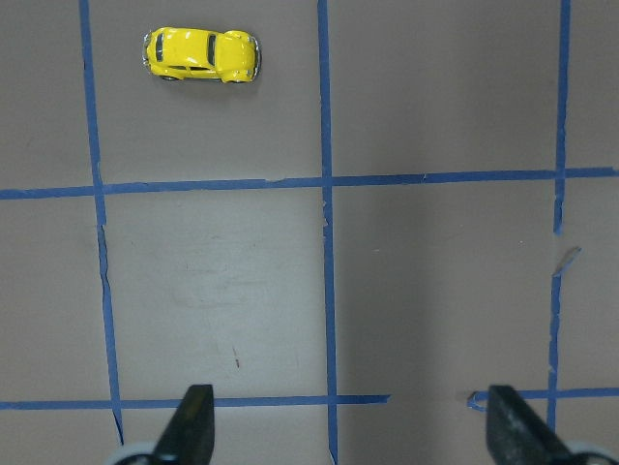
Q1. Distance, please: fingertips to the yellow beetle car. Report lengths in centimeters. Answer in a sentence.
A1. The fingertips are 38 centimeters from the yellow beetle car.

